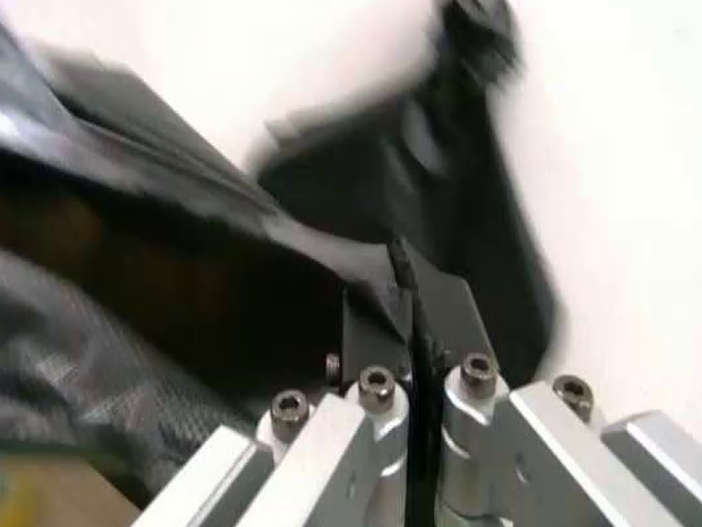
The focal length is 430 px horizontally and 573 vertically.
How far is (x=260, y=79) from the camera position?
1.435 ft

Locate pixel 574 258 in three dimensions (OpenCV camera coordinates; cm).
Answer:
(19.6, -0.4, 37.5)

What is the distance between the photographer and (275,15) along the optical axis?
1.382 feet

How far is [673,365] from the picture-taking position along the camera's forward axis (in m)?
0.365

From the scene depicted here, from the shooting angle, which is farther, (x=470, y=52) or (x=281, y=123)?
(x=281, y=123)

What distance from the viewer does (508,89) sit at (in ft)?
1.210

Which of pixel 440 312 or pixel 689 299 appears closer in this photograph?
pixel 440 312

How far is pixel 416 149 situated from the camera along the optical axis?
1.241 ft

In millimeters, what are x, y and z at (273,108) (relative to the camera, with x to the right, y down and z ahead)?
(-79, -118, 439)

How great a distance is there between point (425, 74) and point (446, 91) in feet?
0.083

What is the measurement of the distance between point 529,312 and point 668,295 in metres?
0.121

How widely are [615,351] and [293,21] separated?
1.232ft

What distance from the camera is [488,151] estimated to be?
359mm

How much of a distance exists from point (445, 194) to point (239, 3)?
0.252 meters

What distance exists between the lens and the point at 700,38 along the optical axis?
32.2 centimetres

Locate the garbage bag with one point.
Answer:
(131, 288)

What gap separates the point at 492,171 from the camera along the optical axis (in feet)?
1.176

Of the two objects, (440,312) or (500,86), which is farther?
(500,86)
